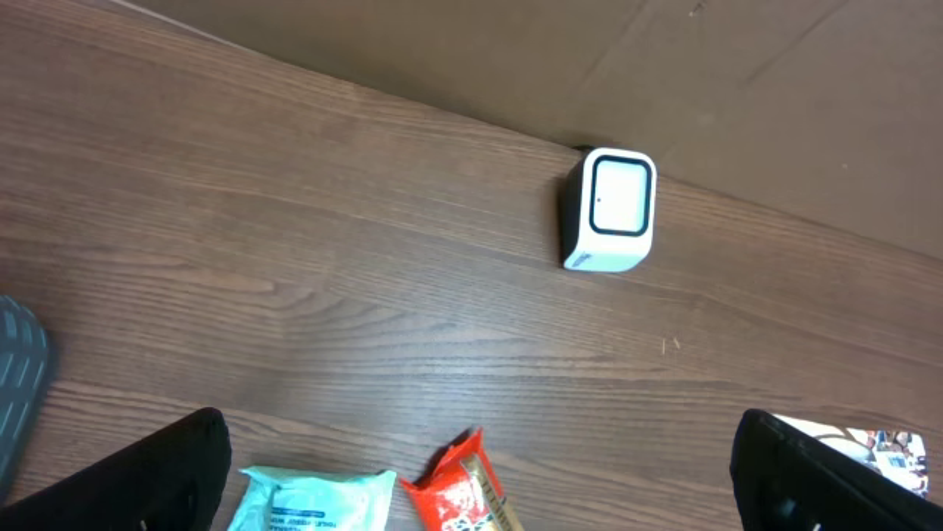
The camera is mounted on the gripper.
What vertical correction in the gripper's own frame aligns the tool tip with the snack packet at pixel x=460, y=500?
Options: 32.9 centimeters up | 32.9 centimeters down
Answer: 32.9 centimeters down
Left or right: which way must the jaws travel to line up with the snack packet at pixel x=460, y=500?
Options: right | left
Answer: left
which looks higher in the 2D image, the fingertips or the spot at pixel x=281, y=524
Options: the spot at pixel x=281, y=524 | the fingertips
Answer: the fingertips
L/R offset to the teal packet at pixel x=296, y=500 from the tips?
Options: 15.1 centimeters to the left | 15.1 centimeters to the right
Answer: 15.1 centimeters to the left
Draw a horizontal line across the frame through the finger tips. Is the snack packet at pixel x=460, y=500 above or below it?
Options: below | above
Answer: below
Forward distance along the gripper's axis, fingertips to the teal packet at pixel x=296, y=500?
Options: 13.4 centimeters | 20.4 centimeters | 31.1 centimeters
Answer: 20.4 centimeters
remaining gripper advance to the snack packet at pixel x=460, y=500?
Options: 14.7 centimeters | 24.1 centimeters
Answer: 24.1 centimeters
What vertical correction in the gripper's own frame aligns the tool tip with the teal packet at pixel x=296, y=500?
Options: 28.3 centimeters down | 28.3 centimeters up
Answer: 28.3 centimeters down
